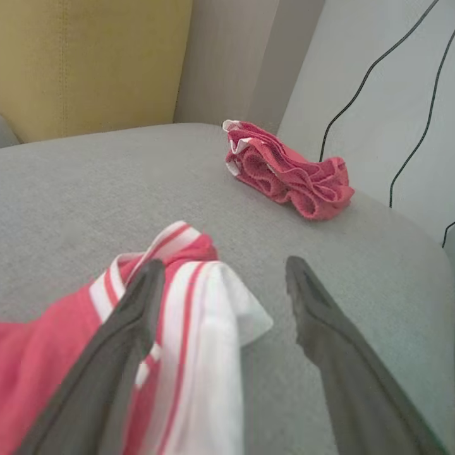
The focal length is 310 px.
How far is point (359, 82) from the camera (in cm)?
72.1
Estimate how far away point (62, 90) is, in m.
0.474
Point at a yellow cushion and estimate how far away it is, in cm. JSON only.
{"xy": [69, 62], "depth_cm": 45.4}
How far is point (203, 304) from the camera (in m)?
0.139
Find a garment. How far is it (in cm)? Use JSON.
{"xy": [297, 181], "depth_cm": 32.4}
